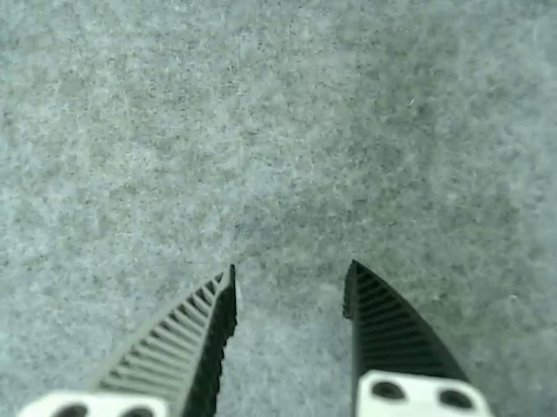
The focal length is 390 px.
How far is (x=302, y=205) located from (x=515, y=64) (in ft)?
0.341

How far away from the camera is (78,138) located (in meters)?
0.162

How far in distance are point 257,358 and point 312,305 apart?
2.9 cm

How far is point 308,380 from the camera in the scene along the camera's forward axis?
0.487 feet

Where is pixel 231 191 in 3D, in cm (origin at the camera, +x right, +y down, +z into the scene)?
(-1.9, -0.7, 15.8)

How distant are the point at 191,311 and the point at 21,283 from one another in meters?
0.095

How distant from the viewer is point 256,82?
0.533 ft

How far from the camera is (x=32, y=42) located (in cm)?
16.7

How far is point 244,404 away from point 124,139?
11.4 centimetres

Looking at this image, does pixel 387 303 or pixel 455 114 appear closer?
pixel 387 303

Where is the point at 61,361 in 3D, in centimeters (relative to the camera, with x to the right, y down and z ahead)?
(-8.3, 5.9, 15.2)

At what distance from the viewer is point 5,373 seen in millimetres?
152

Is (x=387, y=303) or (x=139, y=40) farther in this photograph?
(x=139, y=40)

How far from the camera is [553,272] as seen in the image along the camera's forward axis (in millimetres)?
150

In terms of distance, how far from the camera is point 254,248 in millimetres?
154

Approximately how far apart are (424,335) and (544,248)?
89mm

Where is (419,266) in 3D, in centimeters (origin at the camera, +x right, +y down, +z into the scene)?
(5.5, 2.2, 15.2)

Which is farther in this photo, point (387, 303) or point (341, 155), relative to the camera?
point (341, 155)

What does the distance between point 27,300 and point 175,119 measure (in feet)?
0.302

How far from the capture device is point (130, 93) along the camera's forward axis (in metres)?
0.163

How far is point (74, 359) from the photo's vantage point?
0.152 metres
